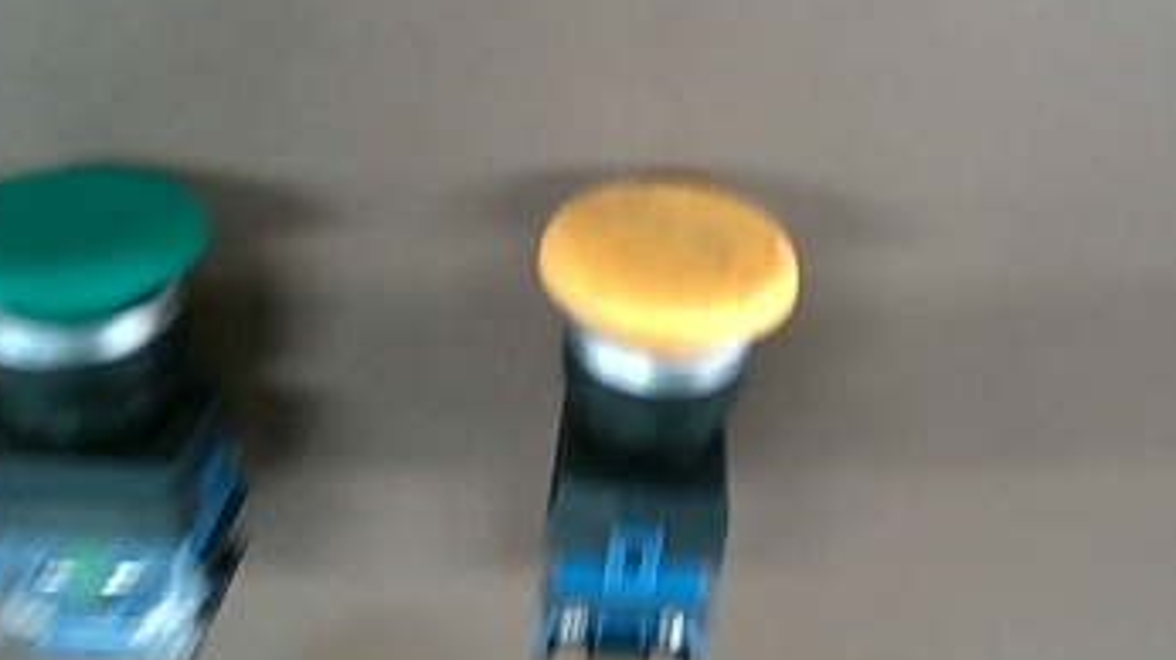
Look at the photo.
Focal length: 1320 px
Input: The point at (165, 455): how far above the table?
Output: Roughly 2.2 centimeters
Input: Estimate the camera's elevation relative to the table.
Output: Roughly 20.6 centimeters
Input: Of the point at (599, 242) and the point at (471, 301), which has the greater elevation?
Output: The point at (599, 242)
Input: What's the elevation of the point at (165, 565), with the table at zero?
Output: Roughly 2.5 centimeters
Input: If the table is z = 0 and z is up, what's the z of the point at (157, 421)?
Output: Roughly 1.7 centimeters
